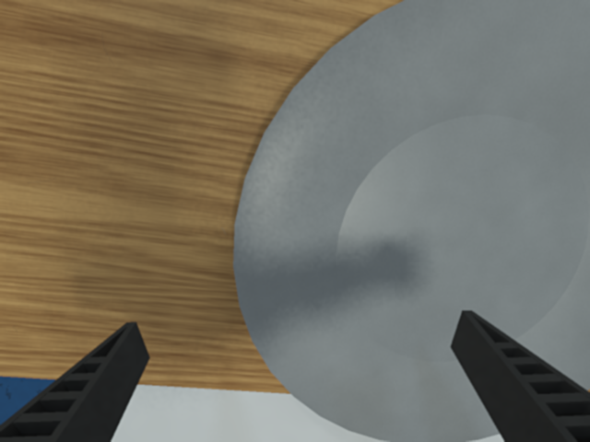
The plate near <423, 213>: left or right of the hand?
Right
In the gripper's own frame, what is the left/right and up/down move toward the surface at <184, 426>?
Left by 7.1 centimetres / down by 11.7 centimetres
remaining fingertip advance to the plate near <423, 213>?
6.3 centimetres
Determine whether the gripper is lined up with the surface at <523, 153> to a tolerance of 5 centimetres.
Nope
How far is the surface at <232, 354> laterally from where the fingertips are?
Left by 3.8 centimetres
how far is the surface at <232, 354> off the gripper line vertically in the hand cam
Down by 6.6 centimetres
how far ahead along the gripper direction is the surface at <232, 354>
4.4 centimetres
